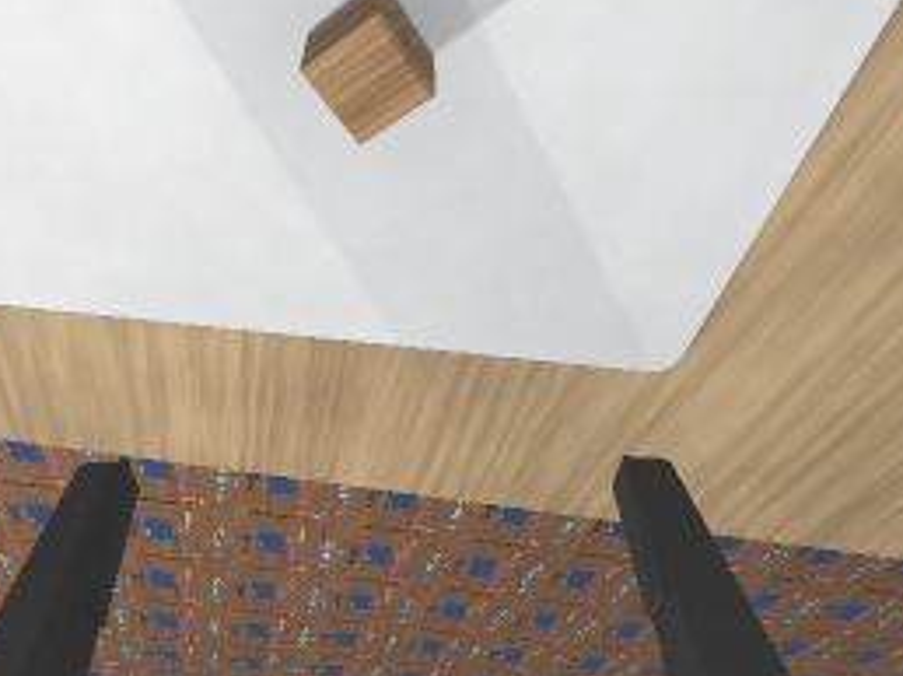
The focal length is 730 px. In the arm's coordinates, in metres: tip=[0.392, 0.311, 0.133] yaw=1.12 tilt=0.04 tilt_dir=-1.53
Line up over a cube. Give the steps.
Cube: pixel (369, 61)
Where the gripper would land: (393, 106)
Error right in the image: about -0.005 m
Error up in the image: about 0.025 m
Image right, in the arm's axes = (cos(yaw), sin(yaw)) = (cos(1.12), sin(1.12)) = (0.436, 0.900)
Image up, in the arm's axes = (-sin(yaw), cos(yaw)) = (-0.900, 0.436)
Move = error right * image right + error up * image up = -0.005 * (0.436, 0.900) + 0.025 * (-0.900, 0.436) = (-0.025, 0.006) m
New position = tip + move = (0.392, 0.311) + (-0.025, 0.006) = (0.367, 0.317) m
Distance to move = sqrt((-0.025)^2 + 0.006^2) = 0.026 m
Already lined up (within 0.02 m)? 0.026 >= 0.02, so no
